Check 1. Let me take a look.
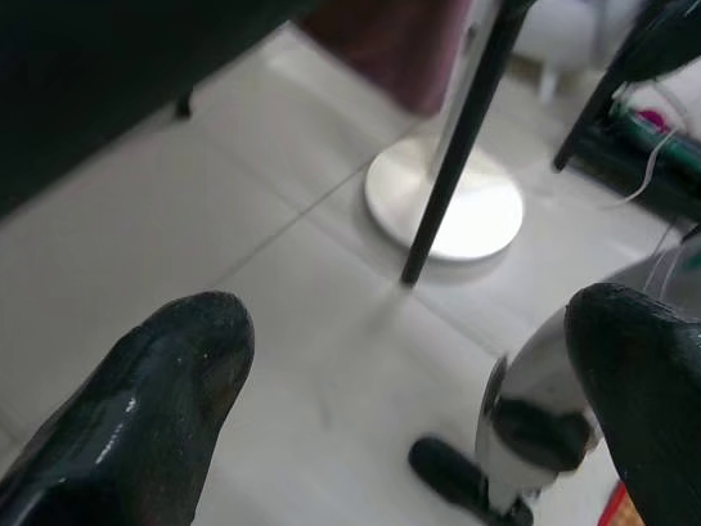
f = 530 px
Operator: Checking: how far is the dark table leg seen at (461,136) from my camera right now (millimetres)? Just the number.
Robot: 615
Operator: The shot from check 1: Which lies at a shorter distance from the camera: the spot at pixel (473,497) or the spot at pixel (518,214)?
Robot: spot at pixel (473,497)
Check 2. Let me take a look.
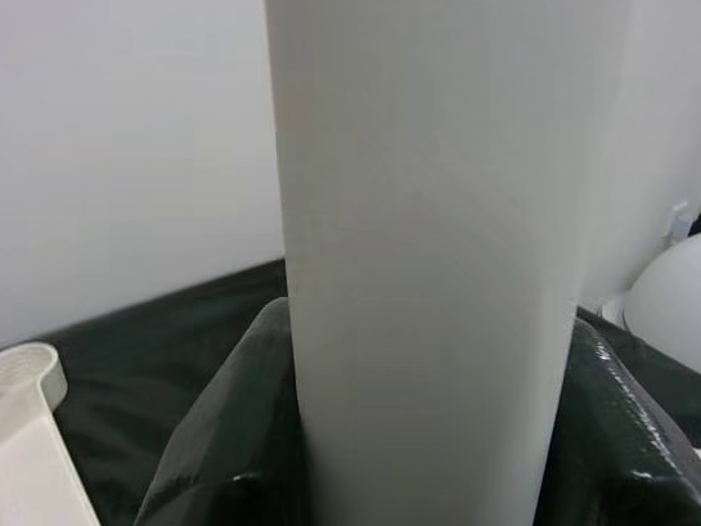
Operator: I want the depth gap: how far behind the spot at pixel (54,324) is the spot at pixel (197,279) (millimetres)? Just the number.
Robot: 82
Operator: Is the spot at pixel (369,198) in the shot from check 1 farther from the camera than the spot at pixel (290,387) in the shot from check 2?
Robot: Yes.
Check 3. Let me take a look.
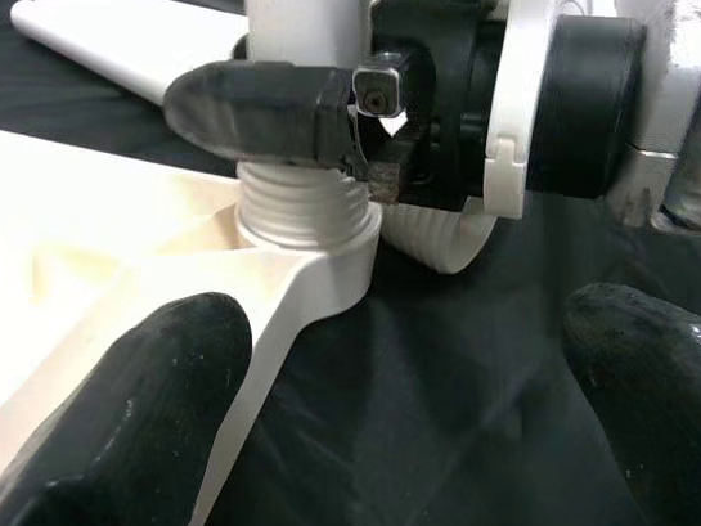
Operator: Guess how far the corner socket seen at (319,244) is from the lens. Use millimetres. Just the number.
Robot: 185
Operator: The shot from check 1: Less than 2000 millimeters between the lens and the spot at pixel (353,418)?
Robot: Yes.
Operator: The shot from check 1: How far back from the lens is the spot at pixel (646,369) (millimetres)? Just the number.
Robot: 75
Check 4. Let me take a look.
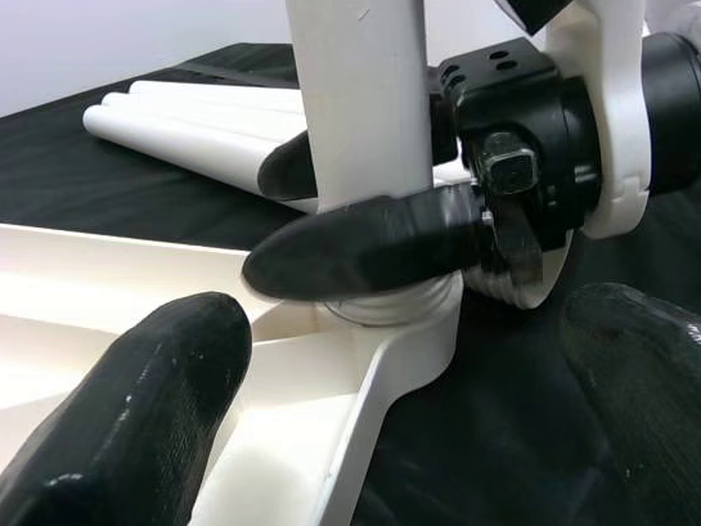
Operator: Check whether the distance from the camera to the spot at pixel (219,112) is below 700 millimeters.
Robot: Yes.
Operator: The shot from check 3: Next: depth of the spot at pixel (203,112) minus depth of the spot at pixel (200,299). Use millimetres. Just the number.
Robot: 48
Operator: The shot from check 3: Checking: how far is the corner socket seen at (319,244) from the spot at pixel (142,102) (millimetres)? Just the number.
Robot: 200
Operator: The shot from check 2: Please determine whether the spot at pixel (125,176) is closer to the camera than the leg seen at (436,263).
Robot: No.
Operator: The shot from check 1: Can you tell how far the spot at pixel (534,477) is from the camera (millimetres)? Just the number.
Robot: 463
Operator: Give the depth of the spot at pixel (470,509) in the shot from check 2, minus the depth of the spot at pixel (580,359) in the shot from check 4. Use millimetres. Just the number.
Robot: -33
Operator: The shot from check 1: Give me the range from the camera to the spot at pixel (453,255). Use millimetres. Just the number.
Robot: 936
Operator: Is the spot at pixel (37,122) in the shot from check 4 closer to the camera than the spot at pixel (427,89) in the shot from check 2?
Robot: No.
